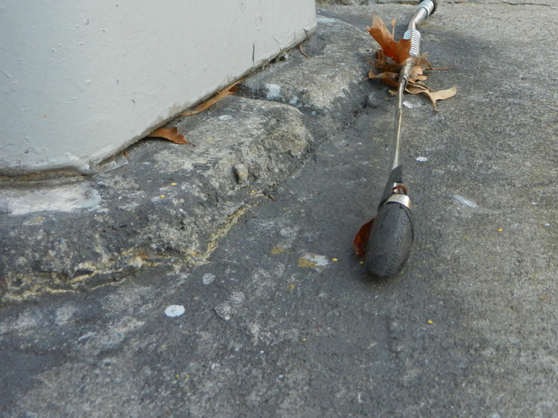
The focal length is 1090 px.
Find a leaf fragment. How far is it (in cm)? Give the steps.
Position in the image: (212, 99)
Edge pixels: (181, 116), (240, 81)
Size in pixels = sqrt((240 - 181)^2 + (116 - 81)^2) = 69 px
Physical size: about 5.8 cm
Depth = focal length * physical size / size in pixels = 1090 * 5.8 / 69 = 91.6 cm
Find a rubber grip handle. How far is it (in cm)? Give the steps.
Position in the image: (389, 240)
Edge pixels: (380, 277), (399, 202)
Size in pixels = sqrt((399 - 380)^2 + (277 - 202)^2) = 77 px
Physical size: about 5.4 cm
Depth = focal length * physical size / size in pixels = 1090 * 5.4 / 77 = 76.4 cm
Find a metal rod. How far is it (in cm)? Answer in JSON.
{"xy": [407, 67], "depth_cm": 98.0}
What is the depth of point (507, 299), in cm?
76.2
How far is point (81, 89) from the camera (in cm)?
78.3
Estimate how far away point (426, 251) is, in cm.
80.2
